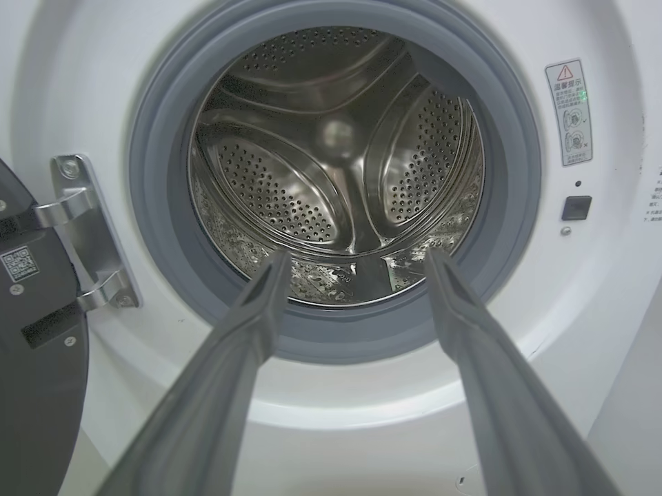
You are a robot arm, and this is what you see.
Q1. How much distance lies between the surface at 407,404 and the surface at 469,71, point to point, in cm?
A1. 34.6 cm.

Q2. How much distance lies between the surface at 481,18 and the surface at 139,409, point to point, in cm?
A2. 47.9 cm.

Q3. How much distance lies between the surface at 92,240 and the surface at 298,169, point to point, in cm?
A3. 40.7 cm.

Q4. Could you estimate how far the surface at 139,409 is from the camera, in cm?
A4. 38.1 cm.

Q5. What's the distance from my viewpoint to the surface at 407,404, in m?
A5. 0.389 m.

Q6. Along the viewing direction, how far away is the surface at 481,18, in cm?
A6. 21.5 cm.

